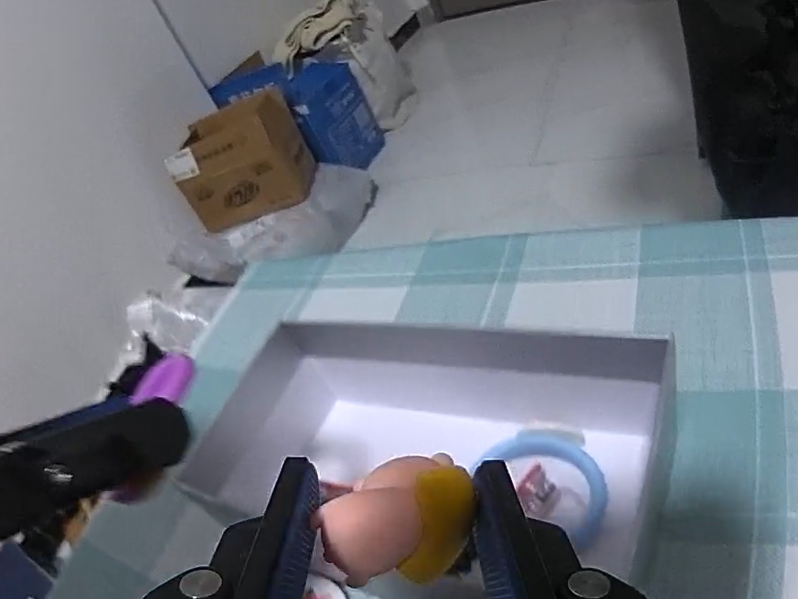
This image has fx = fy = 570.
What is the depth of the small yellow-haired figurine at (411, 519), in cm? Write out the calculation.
Actual span ≈ 3.3 cm
Edge pixels: (340, 569), (470, 478)
Apparent span = √((470 - 340)² + (569 - 478)²) = 159 px
Distance from the camera = focal length · actual span / apparent span = 570 · 3.3 / 159 = 11.8 cm
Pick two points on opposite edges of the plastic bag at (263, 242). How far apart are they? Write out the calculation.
Actual span ≈ 44.8 cm
Edge pixels: (201, 276), (373, 184)
Apparent span = √((373 - 201)² + (276 - 184)²) = 195 px
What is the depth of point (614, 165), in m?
1.088
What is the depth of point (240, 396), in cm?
25.1
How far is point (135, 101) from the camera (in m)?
1.123
